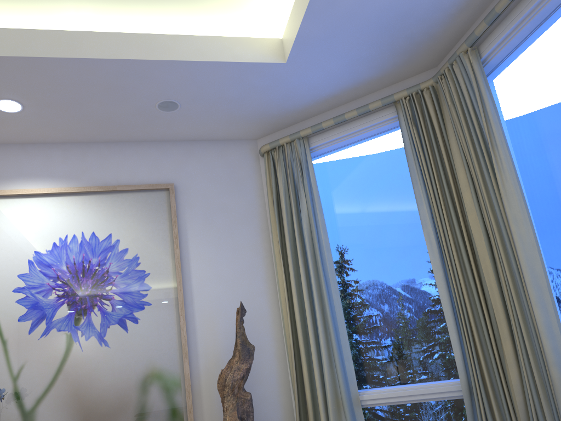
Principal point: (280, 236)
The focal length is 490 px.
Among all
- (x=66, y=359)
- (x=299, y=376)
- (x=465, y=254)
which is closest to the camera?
(x=465, y=254)

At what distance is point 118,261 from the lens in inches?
112

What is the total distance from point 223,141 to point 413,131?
124 centimetres

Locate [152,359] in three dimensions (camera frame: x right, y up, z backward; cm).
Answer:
(-72, -69, -272)

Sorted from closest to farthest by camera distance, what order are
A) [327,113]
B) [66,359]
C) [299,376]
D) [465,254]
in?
1. [465,254]
2. [66,359]
3. [299,376]
4. [327,113]

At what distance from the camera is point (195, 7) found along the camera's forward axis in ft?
8.07

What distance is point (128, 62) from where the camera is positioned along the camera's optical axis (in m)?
2.33

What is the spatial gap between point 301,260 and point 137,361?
42.6 inches

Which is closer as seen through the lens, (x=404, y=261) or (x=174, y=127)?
(x=404, y=261)

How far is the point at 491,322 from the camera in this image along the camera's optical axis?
7.79 ft

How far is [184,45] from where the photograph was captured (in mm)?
2402

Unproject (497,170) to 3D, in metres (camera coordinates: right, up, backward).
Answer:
(1.00, 0.30, -2.22)

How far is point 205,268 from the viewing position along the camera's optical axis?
9.68ft

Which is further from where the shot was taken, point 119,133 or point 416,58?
point 119,133

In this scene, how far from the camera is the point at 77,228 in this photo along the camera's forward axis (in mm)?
2835

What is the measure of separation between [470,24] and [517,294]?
4.39 feet

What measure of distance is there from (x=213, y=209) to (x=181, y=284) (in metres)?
0.52

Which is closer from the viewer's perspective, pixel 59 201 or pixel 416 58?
pixel 416 58

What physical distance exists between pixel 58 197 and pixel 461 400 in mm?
2482

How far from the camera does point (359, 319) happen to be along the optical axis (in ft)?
9.17

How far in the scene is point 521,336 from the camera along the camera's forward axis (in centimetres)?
216

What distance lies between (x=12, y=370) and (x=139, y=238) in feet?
3.15

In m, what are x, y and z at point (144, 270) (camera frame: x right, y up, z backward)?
(-0.80, -0.20, -2.85)
